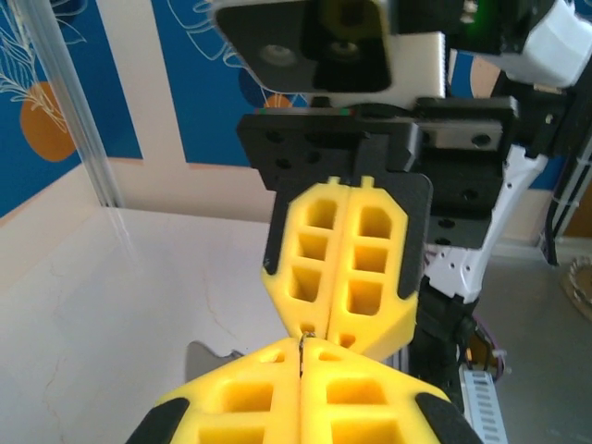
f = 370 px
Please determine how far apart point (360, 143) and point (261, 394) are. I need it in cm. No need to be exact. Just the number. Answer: 9
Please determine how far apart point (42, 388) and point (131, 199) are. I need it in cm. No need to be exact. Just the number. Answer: 51
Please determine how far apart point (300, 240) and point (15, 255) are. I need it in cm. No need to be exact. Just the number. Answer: 81
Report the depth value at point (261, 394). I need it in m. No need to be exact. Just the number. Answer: 0.07
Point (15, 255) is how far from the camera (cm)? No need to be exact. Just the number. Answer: 71
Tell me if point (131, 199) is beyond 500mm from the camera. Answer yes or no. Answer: Yes.
